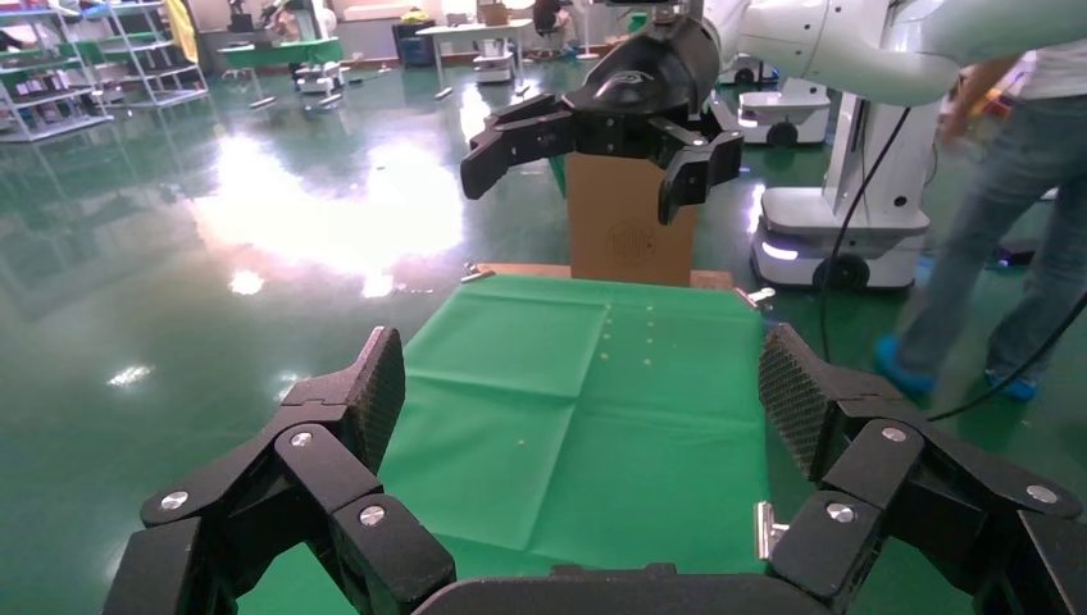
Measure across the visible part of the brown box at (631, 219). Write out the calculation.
Actual span ≈ 39.3 cm
Opposite edges: (570, 215), (695, 225)
Apparent span = sqrt((695 - 570)^2 + (225 - 215)^2) = 125 px
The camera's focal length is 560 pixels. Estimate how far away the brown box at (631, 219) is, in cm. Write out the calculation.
Distance from the camera = focal length * actual span / apparent span = 560 * 39.3 / 125 = 176.1 cm
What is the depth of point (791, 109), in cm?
397.0
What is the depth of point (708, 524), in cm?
64.0
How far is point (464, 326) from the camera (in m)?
1.01
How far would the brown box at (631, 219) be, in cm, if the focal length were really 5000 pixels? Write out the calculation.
Distance from the camera = focal length * actual span / apparent span = 5000 * 39.3 / 125 = 1572.0 cm
